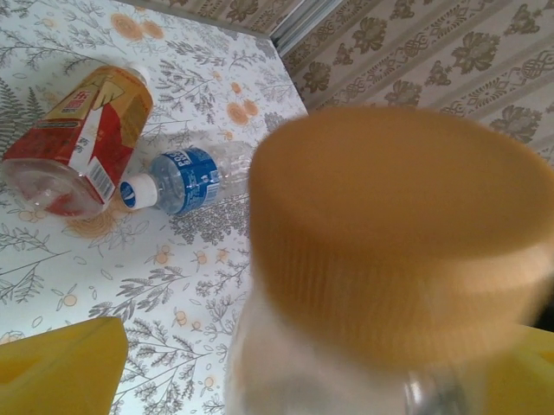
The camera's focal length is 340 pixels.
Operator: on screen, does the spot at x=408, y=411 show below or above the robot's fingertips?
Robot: In the camera image, the spot at x=408, y=411 is below the robot's fingertips.
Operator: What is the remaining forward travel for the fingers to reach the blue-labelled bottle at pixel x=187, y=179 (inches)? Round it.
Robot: 9in or so.
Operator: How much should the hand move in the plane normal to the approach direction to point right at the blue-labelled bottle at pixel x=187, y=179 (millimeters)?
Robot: It's 91mm to the left and 44mm down.
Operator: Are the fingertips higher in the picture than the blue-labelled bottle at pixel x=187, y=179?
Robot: No.
